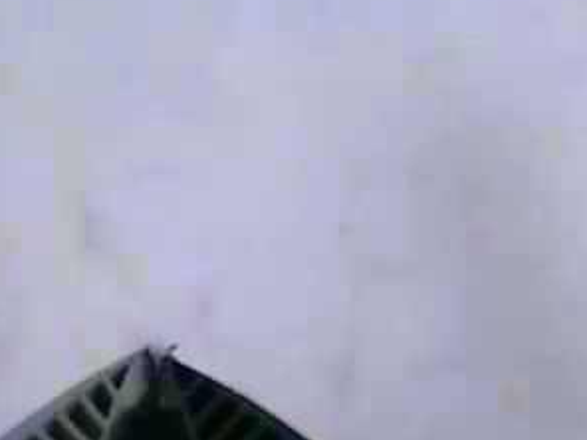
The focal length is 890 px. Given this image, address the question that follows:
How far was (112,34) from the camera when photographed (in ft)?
0.553

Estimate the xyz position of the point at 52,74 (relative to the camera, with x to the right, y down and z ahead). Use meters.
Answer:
(-0.045, -0.027, 0.163)

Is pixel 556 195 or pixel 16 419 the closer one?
pixel 16 419

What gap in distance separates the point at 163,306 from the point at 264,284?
0.065 ft

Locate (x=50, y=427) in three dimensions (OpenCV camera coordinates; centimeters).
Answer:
(-2.9, 2.5, 10.6)

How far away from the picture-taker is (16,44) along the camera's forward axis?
6.38 inches

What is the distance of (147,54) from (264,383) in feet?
0.217

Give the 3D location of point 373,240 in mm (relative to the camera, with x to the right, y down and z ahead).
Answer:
(16, 4, 176)

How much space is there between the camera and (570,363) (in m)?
0.184

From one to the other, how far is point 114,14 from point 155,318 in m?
0.059

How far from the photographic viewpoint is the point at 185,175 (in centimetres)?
16.7

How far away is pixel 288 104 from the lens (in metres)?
0.177

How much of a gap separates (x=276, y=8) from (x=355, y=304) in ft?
0.201

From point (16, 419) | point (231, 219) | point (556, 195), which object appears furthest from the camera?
point (556, 195)

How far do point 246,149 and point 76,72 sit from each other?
35 millimetres

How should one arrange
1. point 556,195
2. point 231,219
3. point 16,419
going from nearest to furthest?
point 16,419, point 231,219, point 556,195

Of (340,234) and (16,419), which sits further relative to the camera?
(340,234)

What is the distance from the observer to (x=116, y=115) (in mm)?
165

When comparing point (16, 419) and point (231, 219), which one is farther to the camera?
point (231, 219)

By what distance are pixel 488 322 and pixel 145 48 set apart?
0.086m

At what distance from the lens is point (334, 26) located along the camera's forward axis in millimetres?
184

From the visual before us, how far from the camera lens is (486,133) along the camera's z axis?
19.0 cm

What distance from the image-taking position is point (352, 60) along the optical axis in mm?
184
